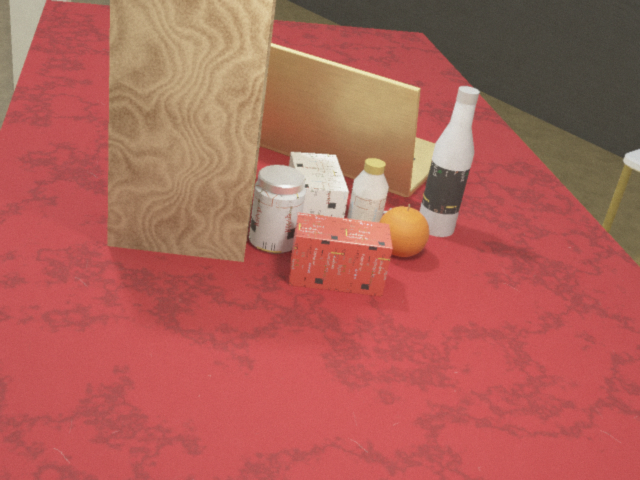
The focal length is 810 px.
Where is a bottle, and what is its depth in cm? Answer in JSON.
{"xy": [450, 167], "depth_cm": 121.0}
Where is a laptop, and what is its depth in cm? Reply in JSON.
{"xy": [344, 118], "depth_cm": 131.7}
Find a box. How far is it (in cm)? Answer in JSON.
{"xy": [321, 184], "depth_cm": 121.6}
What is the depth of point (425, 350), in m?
1.01
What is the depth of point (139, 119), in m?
1.02
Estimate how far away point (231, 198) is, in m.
1.08
